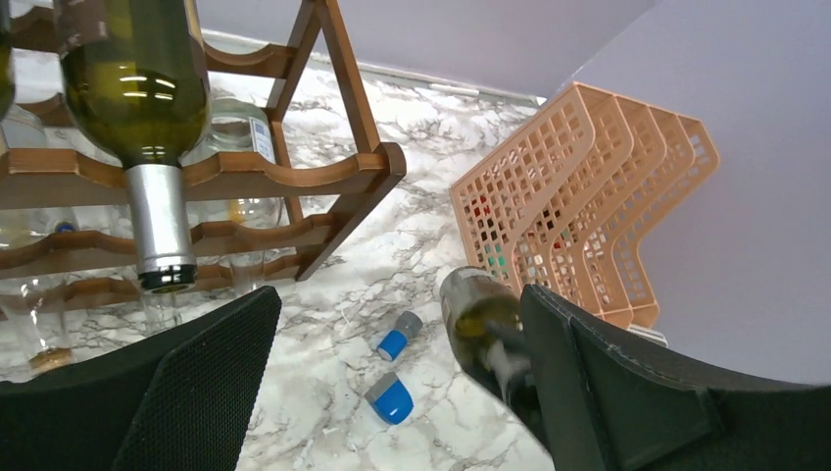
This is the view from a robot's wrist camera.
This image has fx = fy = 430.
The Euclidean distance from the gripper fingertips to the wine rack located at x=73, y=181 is 7.8 inches.
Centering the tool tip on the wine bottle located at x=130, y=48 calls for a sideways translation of 5.8 inches left.
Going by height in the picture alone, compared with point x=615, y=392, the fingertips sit higher.
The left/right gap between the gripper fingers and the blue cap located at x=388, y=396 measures 1.1 inches left.
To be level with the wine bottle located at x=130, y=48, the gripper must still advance 5.7 inches.
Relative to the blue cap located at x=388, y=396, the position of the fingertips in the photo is higher.
